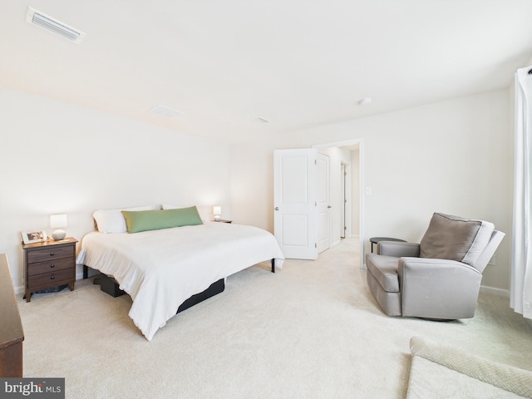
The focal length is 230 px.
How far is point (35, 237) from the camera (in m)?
2.793
